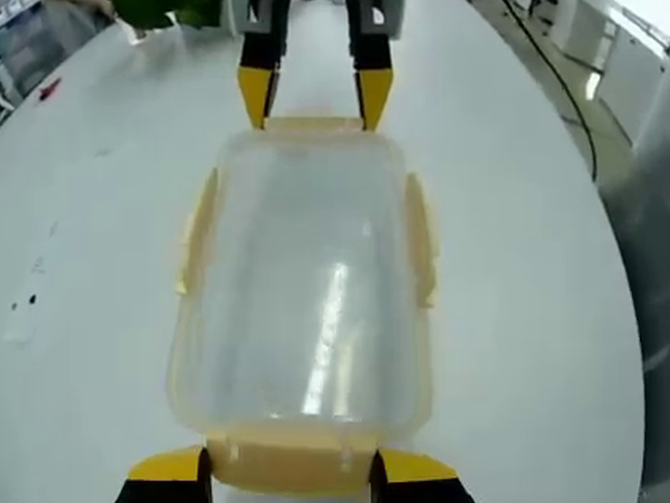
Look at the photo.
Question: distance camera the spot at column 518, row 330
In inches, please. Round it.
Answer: around 9 in

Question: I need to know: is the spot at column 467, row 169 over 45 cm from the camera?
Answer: no

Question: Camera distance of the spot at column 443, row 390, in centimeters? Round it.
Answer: around 20 cm

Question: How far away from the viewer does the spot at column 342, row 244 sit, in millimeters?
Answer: around 253 mm

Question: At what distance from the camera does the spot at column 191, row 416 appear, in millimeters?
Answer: around 186 mm

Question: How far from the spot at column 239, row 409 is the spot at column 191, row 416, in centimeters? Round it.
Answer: around 3 cm

